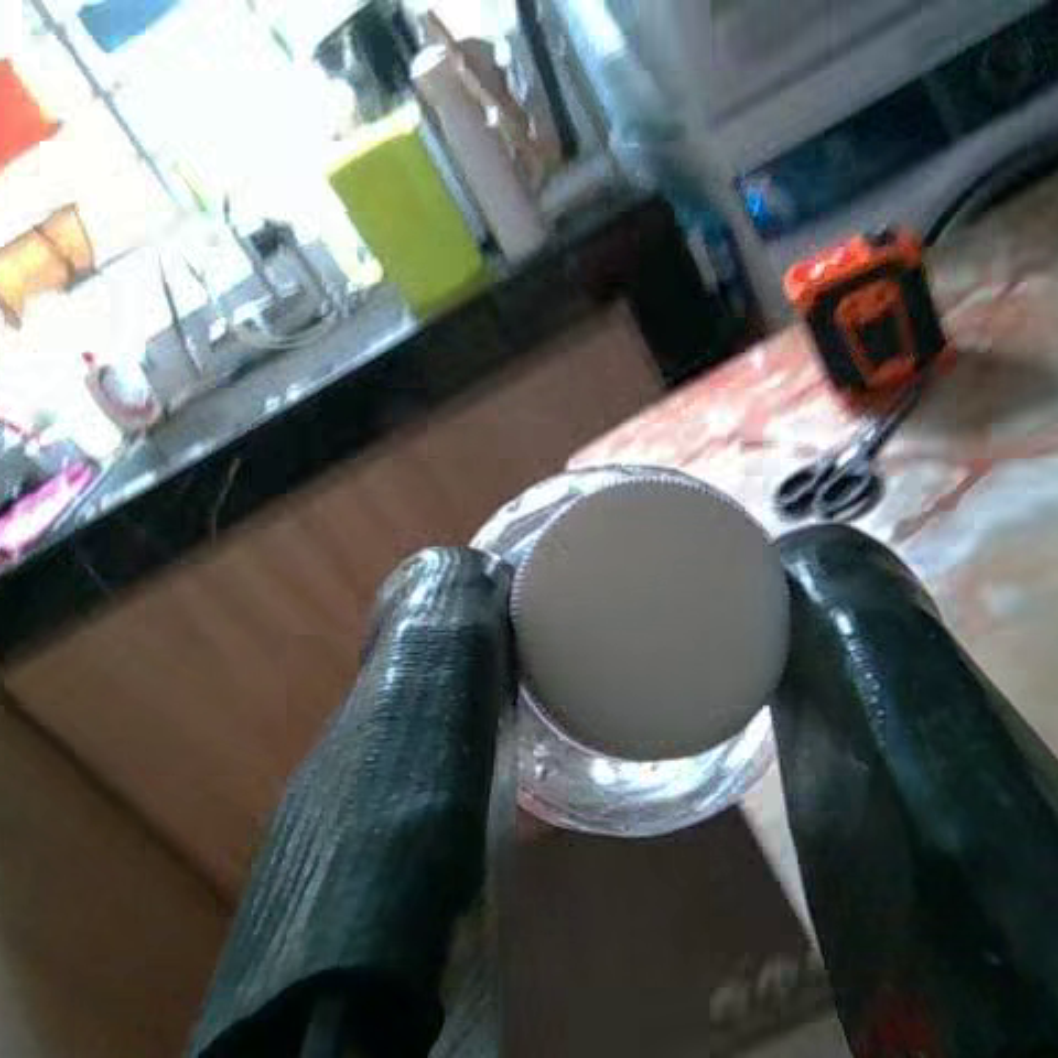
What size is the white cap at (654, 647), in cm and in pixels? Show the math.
Actual size ≈ 2.8 cm
Edges: (636, 482), (667, 758)
Apparent size = √((667 − 636)² + (758 − 482)²) = 278 px
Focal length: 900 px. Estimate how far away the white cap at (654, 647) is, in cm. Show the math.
Distance from the camera = focal length × actual size ÷ apparent size = 900 × 2.8 ÷ 278 = 9.1 cm
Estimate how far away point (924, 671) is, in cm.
7.1
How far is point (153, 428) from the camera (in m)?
1.412
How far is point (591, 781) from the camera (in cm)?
11.1
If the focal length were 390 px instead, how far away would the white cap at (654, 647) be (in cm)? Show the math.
Distance from the camera = focal length × actual size ÷ apparent size = 390 × 2.8 ÷ 278 = 3.9 cm
